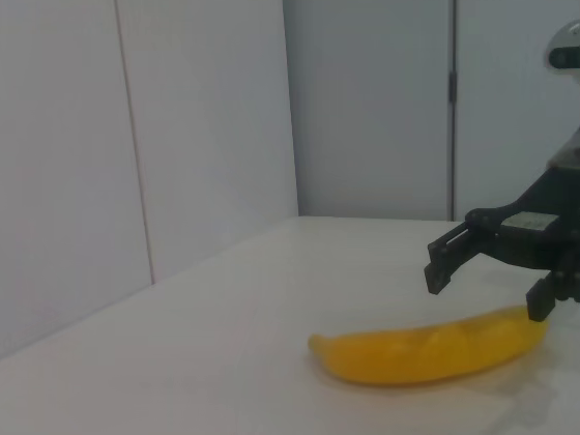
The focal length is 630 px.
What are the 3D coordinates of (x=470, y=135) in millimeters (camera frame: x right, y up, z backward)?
(257, 118, -911)

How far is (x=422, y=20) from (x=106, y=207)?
1.746 ft

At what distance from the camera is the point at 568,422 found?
0.38 m

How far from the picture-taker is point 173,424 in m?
0.41

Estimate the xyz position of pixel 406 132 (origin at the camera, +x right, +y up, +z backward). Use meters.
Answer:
(0.174, 0.128, -0.948)

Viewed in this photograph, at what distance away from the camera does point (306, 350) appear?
504 millimetres

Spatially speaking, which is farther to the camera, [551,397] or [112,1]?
[112,1]

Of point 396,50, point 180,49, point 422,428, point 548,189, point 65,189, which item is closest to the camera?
point 422,428

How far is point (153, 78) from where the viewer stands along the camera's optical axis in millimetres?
697

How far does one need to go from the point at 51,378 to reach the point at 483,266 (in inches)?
17.30

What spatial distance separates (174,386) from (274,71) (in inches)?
23.58

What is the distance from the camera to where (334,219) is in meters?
0.96

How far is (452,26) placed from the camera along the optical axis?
889 millimetres

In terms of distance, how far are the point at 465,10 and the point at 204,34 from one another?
14.27 inches

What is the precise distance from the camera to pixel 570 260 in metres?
0.40

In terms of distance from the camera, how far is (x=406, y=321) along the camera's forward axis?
1.796 feet

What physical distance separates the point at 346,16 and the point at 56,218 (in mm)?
561

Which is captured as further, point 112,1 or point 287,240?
point 287,240

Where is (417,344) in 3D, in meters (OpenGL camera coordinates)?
(0.086, -0.086, -0.430)

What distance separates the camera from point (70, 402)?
1.478ft

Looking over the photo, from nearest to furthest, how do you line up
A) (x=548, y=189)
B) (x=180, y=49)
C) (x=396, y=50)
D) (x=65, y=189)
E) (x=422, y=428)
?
(x=422, y=428)
(x=548, y=189)
(x=65, y=189)
(x=180, y=49)
(x=396, y=50)

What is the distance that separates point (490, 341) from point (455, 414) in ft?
0.24

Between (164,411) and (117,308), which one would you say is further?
(117,308)
